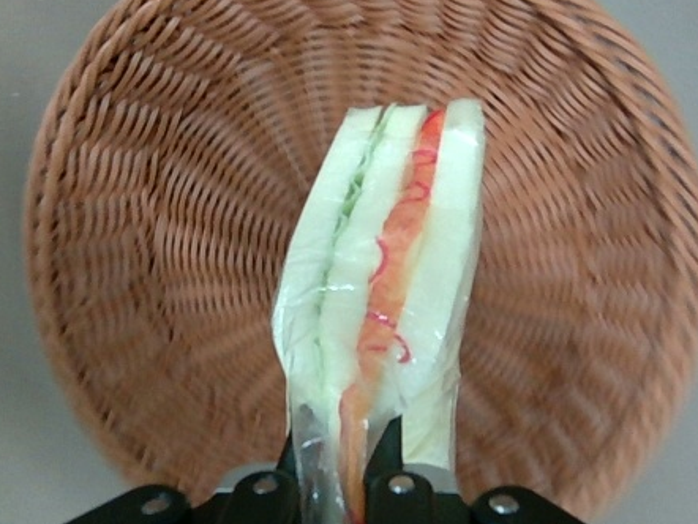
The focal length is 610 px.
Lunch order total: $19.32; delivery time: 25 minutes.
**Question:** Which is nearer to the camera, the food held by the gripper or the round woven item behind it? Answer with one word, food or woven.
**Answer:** Food

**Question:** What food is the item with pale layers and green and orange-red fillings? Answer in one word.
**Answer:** Sandwich

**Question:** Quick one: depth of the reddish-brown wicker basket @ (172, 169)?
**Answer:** Roughly 30.7 centimeters.

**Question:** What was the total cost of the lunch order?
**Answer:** The lunch order cost $19.32 in total.

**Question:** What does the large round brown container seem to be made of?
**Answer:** It seems to be made of woven wicker.

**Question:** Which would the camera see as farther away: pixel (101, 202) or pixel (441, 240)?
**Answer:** I think pixel (101, 202).

